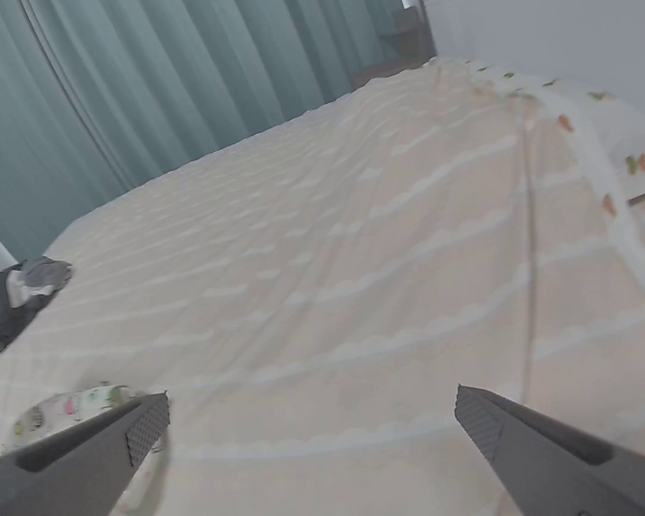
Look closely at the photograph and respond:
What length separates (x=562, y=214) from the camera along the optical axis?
0.252 m

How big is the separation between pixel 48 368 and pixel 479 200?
2.447 feet

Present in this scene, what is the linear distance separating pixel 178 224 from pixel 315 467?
666 millimetres

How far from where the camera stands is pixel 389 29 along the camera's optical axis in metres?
1.276

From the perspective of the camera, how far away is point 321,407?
0.834ft

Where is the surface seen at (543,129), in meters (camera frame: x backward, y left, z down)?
(-0.287, -0.248, -0.139)

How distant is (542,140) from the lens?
11.13 inches

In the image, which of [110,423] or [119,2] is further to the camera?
[119,2]

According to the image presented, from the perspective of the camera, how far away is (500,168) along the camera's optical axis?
294 millimetres

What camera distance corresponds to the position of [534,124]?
0.293 m

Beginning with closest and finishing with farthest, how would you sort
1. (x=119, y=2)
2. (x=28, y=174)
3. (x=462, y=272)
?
(x=462, y=272) → (x=119, y=2) → (x=28, y=174)

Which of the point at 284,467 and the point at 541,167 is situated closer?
the point at 284,467

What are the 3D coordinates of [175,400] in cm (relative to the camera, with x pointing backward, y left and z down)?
(-30.8, 16.2, 16.1)

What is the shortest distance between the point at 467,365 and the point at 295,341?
0.165 m

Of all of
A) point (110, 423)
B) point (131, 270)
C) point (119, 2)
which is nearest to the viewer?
point (110, 423)

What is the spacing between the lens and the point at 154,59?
4.002 ft

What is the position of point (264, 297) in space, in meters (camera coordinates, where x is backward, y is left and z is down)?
(-0.382, 0.072, 0.049)

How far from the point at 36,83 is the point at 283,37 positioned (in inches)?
57.41

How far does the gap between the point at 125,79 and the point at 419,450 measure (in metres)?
1.841

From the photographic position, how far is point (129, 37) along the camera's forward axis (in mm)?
1137

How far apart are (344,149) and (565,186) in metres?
0.398

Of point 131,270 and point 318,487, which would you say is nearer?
point 318,487

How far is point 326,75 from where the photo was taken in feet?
4.568
